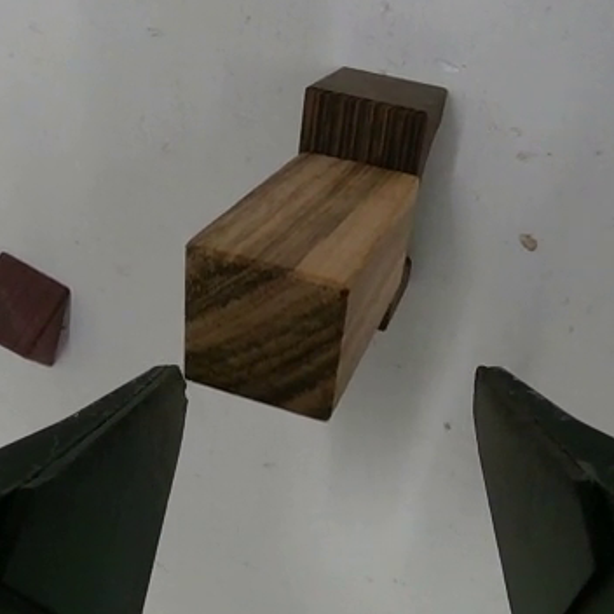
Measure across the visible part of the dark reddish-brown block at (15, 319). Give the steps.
Actual size ≈ 2.9 cm
Endpoints: (1, 346), (42, 274)
Apparent size = √((42 − 1)² + (346 − 274)²) = 83 px
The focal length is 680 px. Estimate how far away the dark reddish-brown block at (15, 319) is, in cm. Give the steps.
Depth = focal length × actual size ÷ apparent size = 680 × 2.9 ÷ 83 = 23.8 cm
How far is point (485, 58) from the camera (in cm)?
17.0
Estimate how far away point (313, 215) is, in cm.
13.1
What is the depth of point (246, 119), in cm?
19.6
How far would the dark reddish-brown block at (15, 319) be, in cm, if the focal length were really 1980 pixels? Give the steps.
Depth = focal length × actual size ÷ apparent size = 1980 × 2.9 ÷ 83 = 69.2 cm
